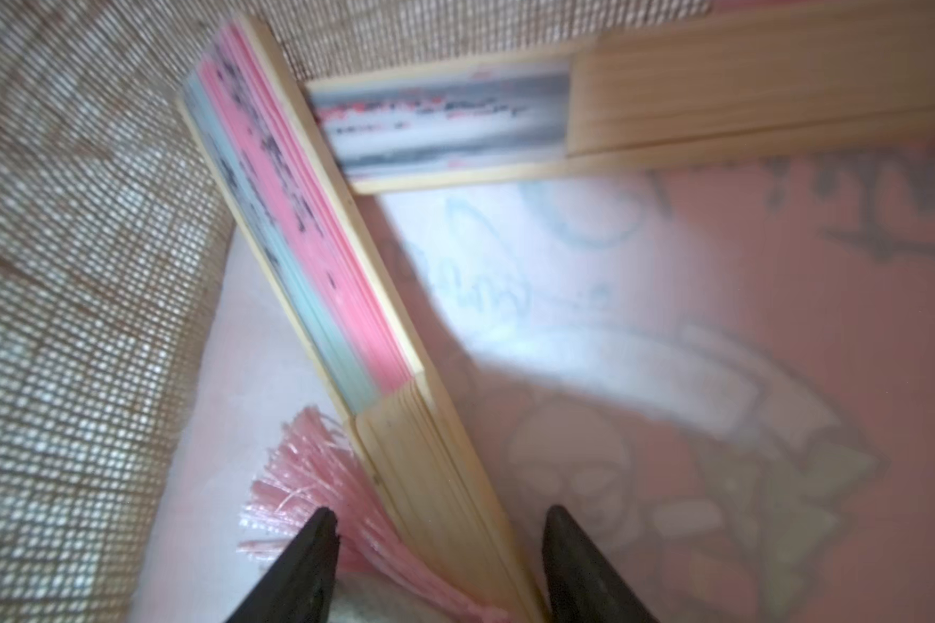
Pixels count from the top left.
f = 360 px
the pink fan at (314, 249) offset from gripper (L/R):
left by 4 centimetres
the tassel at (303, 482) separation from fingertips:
5 centimetres
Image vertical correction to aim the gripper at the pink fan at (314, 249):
up
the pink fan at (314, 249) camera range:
10 centimetres
